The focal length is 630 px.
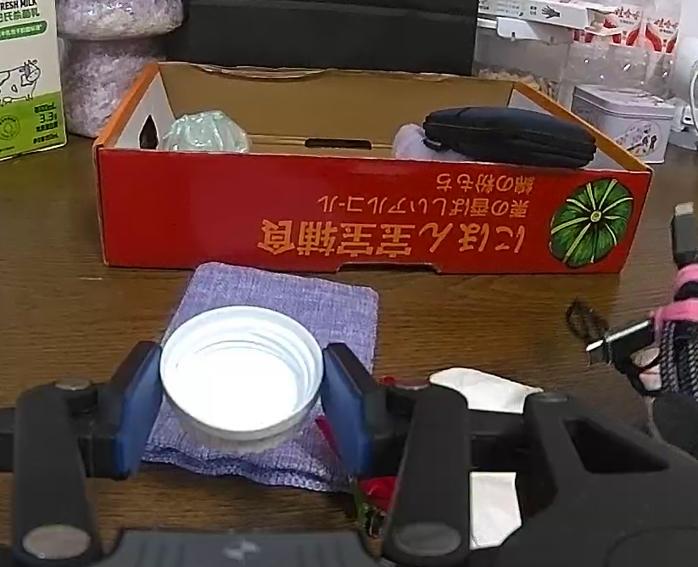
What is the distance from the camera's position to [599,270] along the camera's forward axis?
0.392 meters

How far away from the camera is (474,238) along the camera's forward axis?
1.188 feet

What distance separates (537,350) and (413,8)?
0.338 meters

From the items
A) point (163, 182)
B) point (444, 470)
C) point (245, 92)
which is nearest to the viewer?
point (444, 470)

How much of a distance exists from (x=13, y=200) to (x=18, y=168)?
0.222 feet

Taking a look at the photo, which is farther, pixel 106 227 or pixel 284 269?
pixel 284 269

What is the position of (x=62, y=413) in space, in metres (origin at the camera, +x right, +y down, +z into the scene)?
(-0.044, 0.022, 0.091)

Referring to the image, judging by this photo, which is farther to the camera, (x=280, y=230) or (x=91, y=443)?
(x=280, y=230)

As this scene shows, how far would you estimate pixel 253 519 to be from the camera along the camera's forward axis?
0.691 ft

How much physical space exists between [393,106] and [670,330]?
1.268 ft

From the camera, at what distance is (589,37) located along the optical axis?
622 mm

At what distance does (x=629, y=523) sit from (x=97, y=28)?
515mm

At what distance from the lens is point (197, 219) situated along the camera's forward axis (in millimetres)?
330

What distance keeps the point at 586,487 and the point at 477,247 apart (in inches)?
11.71

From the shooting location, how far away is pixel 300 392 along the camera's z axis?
5.81 inches

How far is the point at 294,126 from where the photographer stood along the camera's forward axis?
21.30 inches

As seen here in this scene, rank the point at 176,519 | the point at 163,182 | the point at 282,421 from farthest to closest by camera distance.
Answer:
1. the point at 163,182
2. the point at 176,519
3. the point at 282,421

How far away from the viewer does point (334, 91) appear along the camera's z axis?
1.736 ft

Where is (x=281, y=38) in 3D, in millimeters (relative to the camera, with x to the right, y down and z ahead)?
(-55, -208, 511)

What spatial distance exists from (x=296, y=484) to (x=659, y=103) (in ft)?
1.904

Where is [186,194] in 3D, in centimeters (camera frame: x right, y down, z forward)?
(-8.5, -4.6, 32.0)

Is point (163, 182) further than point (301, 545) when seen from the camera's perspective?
Yes

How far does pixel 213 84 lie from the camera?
510mm
